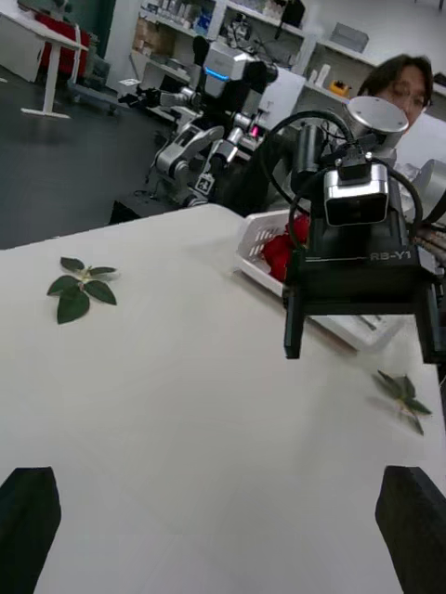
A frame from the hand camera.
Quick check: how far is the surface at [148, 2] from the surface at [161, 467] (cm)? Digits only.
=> 718.5
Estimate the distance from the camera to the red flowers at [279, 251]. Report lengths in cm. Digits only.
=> 80.8
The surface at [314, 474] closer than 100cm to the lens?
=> yes
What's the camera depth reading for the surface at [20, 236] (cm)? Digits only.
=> 203.9
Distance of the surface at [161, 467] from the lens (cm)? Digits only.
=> 36.2
